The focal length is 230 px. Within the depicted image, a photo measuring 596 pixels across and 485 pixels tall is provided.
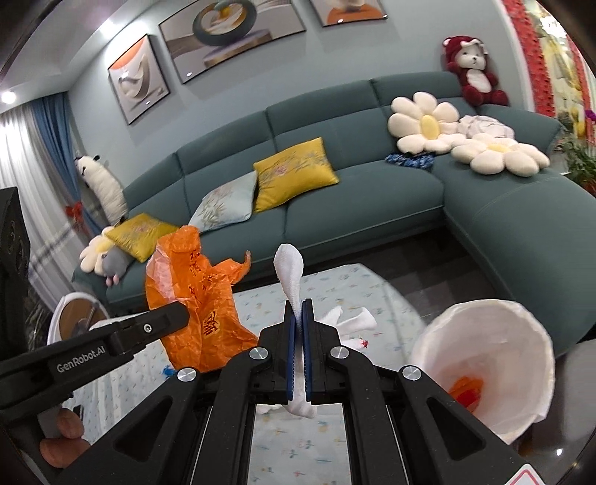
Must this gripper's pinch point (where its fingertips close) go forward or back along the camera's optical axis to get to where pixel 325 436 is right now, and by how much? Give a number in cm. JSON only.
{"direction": "forward", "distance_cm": 12.3}

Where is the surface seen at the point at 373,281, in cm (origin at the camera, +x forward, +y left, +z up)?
(47.1, -15.7, -6.5)

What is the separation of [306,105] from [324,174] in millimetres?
592

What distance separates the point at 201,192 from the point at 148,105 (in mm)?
921

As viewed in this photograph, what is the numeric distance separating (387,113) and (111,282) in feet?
6.861

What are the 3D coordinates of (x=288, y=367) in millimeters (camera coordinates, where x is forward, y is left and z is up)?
(77, 4, -42)

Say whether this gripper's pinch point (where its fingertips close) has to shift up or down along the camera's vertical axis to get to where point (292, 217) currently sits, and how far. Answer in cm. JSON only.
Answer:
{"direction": "up", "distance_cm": 17.7}

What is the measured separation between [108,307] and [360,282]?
1721 millimetres

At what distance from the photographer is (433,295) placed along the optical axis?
0.850 m

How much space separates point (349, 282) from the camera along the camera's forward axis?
0.493 metres

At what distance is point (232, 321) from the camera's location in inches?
5.50

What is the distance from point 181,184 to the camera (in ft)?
4.795

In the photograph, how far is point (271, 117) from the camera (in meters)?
1.287

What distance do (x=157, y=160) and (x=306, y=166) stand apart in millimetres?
1277

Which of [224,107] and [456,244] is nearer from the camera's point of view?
[456,244]

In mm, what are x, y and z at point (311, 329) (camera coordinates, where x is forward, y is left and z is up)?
(97, -5, -34)

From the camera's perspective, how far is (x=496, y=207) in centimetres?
52.7

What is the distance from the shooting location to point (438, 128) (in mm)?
1051

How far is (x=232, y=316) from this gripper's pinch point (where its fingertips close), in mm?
47

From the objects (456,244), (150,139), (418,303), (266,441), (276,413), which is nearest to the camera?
(266,441)

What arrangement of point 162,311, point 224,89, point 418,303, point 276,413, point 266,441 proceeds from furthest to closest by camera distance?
1. point 224,89
2. point 418,303
3. point 276,413
4. point 266,441
5. point 162,311

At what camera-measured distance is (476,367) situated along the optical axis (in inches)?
13.12

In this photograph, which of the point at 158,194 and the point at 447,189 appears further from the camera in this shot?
the point at 158,194

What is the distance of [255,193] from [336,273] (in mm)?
859

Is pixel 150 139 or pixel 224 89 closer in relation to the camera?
pixel 224 89

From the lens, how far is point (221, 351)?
0.133 meters

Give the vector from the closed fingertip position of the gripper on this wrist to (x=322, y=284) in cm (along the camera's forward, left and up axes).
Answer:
(39.2, -5.2, -3.9)
